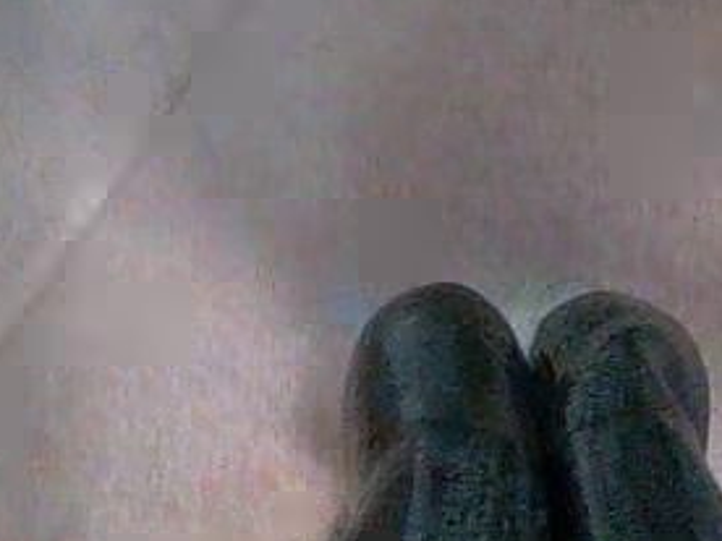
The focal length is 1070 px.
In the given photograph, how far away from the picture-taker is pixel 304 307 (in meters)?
0.168

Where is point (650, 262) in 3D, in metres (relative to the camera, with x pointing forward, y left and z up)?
(0.141, -0.039, 0.001)

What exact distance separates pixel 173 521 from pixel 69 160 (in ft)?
0.297

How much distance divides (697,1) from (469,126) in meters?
0.040

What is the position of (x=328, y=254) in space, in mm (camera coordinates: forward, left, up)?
(171, 5, 2)

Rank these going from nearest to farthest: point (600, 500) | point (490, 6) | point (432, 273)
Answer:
point (600, 500) → point (432, 273) → point (490, 6)

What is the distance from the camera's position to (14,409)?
0.619 feet

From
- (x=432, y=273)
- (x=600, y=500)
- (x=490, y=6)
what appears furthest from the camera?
(x=490, y=6)

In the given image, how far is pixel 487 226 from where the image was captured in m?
0.158

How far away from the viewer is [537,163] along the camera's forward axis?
160 mm

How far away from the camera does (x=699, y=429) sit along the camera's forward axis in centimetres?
9.7

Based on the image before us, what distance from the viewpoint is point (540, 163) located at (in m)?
0.159

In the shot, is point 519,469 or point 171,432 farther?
point 171,432

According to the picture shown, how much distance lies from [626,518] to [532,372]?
1.40 inches

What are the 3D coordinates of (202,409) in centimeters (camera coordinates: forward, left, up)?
(16.7, 2.4, -2.2)

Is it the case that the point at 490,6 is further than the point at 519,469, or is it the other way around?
the point at 490,6

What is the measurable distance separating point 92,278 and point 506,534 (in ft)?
0.477

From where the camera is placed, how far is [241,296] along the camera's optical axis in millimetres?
176

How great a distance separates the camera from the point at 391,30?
19.3 centimetres

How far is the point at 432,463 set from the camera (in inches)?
2.74

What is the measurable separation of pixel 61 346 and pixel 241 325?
3.9cm

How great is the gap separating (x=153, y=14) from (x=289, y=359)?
0.337 feet
